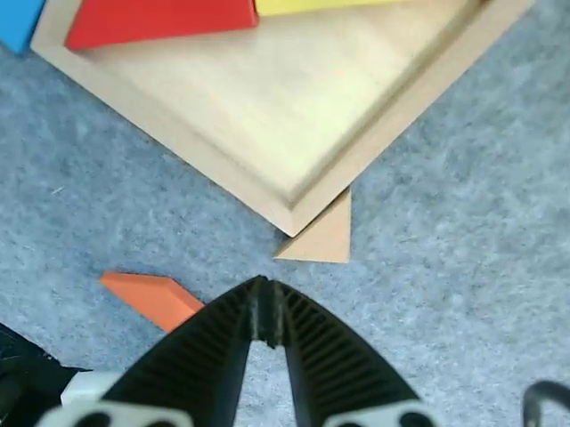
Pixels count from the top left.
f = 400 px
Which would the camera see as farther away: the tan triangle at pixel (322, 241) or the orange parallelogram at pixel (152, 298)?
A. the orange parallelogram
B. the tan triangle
A.
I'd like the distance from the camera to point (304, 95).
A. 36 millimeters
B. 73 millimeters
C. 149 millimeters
C.
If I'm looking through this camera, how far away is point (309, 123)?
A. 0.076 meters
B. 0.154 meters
B.
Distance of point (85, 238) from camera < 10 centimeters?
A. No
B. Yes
A.
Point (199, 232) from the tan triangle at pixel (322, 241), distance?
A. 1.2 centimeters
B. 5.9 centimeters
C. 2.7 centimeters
B.
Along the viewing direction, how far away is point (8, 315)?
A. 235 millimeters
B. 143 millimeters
A.
